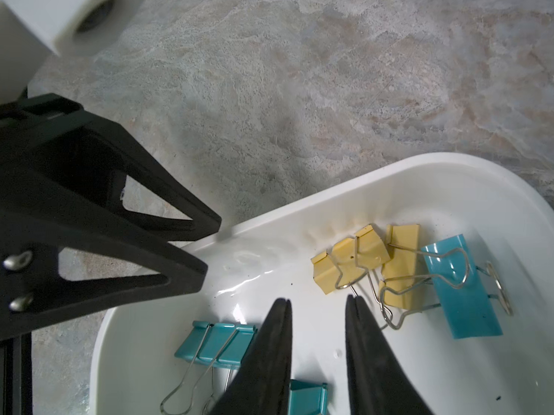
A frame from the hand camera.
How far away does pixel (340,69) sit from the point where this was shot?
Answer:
about 243 millimeters
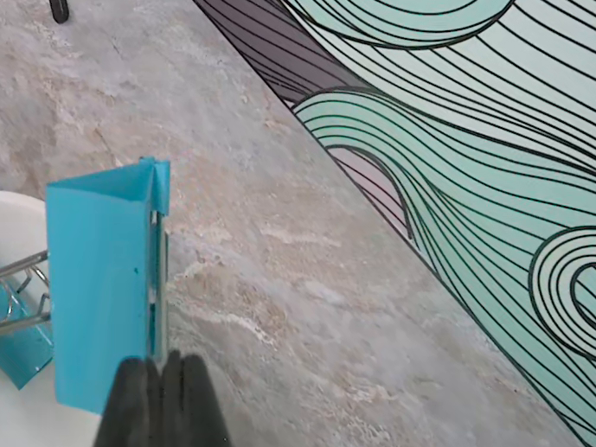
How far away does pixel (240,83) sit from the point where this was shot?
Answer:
about 590 millimeters
